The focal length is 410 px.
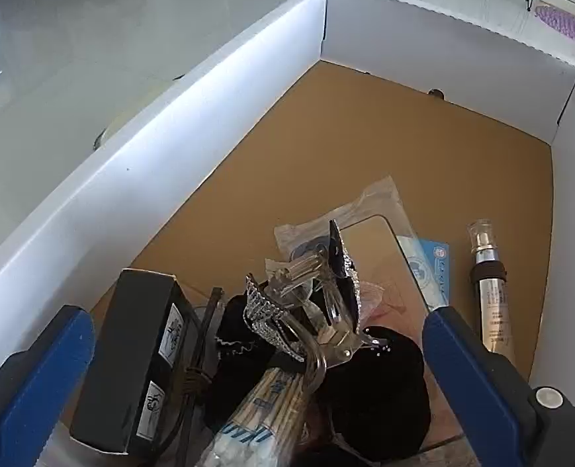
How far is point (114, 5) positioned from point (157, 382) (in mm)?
2349

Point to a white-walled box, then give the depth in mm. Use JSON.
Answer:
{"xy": [159, 134], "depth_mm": 258}

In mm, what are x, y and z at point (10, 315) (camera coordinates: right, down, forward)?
(-156, 51, 191)

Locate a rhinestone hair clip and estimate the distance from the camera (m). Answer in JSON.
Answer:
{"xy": [311, 306], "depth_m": 0.171}

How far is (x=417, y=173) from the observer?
34.6cm

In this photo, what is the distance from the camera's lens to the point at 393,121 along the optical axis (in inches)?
15.19

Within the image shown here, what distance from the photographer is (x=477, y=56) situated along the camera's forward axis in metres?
0.353

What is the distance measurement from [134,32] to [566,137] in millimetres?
1893

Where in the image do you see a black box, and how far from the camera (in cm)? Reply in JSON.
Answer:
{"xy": [139, 366], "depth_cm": 18.0}

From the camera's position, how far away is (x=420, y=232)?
311 mm

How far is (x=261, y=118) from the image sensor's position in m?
0.384

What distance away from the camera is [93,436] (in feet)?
0.513

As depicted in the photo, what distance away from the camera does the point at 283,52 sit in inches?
14.37

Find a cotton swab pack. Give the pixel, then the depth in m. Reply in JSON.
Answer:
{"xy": [259, 419], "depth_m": 0.157}

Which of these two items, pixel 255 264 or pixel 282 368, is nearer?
pixel 282 368

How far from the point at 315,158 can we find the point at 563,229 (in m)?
0.226

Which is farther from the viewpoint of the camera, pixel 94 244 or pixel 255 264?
pixel 255 264

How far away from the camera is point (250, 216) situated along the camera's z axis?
317 millimetres

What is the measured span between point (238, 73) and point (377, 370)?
0.249m

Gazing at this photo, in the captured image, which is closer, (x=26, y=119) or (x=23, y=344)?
(x=23, y=344)

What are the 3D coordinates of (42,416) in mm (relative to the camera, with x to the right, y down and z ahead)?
(-50, 40, 69)
